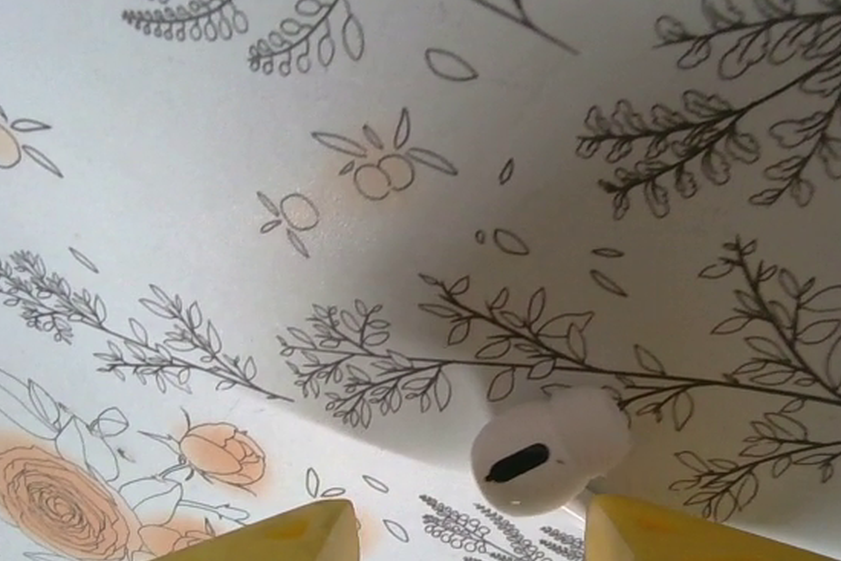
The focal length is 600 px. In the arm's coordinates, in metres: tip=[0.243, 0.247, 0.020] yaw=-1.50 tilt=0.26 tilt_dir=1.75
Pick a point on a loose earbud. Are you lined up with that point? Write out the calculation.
Loose earbud: at (549, 451)
Where the gripper would land: (486, 478)
Gap right in the picture ~ 0.011 m
Gap up in the picture ~ 0.014 m
Picture right, in the arm's axes = (cos(yaw), sin(yaw)) = (cos(-1.50), sin(-1.50)) = (0.071, -0.997)
Picture up, in the arm's axes = (-sin(yaw), cos(yaw)) = (0.997, 0.071)
Move = gap right * picture right + gap up * picture up = 0.011 * (0.071, -0.997) + 0.014 * (0.997, 0.071) = (0.015, -0.010) m
Goal = tip + move = (0.243, 0.247) + (0.015, -0.010) = (0.258, 0.237) m
Distance to move = sqrt(0.015**2 + (-0.010)**2) = 0.018 m
Lined up (within 0.02 m)? 0.018 < 0.02, so yes
